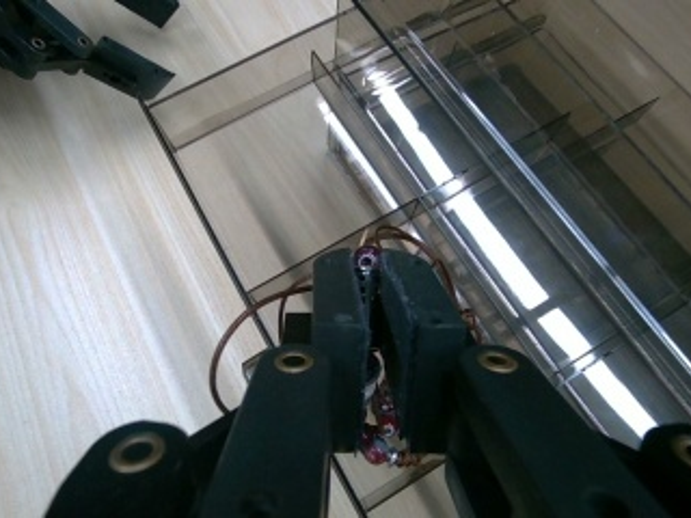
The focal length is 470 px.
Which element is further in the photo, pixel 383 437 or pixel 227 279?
pixel 227 279

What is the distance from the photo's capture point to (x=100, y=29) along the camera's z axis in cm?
28.7

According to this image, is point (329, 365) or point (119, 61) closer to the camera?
point (329, 365)

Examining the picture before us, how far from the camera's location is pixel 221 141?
10.39 inches

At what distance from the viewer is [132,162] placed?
0.837ft

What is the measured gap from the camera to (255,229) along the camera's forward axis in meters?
0.246

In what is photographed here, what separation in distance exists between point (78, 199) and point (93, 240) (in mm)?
27

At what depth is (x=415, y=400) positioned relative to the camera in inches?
3.13

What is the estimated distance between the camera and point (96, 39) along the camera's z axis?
0.284 metres

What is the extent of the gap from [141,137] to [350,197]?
0.408ft

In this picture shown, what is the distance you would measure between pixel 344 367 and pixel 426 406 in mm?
15

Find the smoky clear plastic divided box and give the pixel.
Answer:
(560, 160)

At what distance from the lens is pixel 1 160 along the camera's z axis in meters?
0.251

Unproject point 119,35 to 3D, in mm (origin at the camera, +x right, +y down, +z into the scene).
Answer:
(-142, -140, 286)

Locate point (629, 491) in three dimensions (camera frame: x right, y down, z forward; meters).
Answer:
(0.029, 0.024, 0.049)

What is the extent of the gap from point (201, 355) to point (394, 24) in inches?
6.54

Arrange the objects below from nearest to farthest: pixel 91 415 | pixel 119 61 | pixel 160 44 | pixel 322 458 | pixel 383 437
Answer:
1. pixel 322 458
2. pixel 383 437
3. pixel 91 415
4. pixel 119 61
5. pixel 160 44

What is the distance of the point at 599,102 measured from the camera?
24.4 centimetres
